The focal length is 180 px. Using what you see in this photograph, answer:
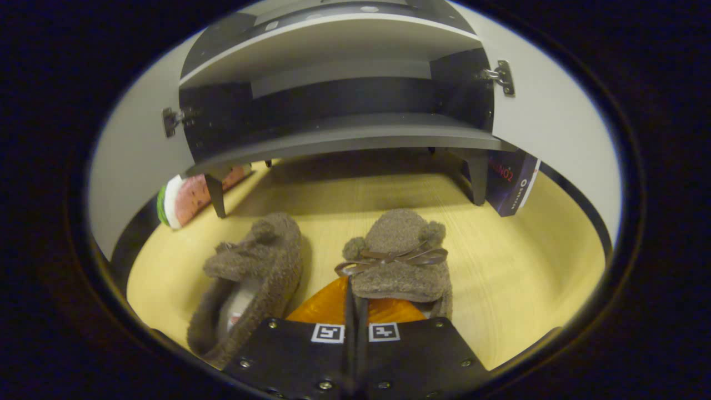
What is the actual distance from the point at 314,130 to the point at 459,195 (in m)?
0.267

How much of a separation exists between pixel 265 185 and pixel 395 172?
0.294 meters

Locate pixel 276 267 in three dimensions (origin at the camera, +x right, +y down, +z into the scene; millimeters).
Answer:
(-67, 59, 129)

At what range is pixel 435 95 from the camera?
34.3cm

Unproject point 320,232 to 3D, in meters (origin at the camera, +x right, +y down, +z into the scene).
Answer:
(-0.050, 0.043, 0.236)

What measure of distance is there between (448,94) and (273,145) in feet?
1.199

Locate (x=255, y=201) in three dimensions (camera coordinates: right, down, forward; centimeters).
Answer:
(-20.3, -0.7, 31.7)

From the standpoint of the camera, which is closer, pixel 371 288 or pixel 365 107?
pixel 371 288

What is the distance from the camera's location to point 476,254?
17.3cm

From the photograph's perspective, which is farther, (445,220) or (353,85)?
(353,85)

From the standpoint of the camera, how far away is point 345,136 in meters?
0.182

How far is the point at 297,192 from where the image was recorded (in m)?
0.327

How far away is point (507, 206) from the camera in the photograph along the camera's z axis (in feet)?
0.675

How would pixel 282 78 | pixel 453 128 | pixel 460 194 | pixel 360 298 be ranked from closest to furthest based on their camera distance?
1. pixel 360 298
2. pixel 453 128
3. pixel 460 194
4. pixel 282 78

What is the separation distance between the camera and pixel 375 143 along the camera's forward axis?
0.175 m

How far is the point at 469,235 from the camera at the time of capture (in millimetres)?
200

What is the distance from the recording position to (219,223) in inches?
10.60

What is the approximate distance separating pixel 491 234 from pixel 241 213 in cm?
41.9

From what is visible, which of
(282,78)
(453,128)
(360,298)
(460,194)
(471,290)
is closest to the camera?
(360,298)

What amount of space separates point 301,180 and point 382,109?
0.937ft

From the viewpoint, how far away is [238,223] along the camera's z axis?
0.870ft

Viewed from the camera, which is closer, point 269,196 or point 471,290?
point 471,290

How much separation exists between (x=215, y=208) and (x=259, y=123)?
297mm
